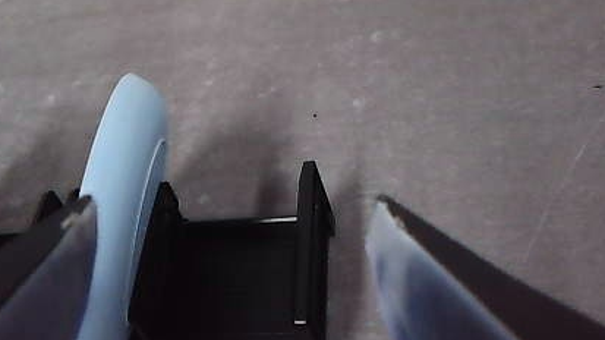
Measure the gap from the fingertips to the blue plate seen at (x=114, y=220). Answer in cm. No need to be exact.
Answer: ~23 centimetres
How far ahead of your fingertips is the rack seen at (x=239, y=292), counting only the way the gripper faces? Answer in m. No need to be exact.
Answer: ~0.28 metres
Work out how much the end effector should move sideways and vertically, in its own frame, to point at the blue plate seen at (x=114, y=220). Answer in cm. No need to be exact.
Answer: left: 6 centimetres; down: 12 centimetres
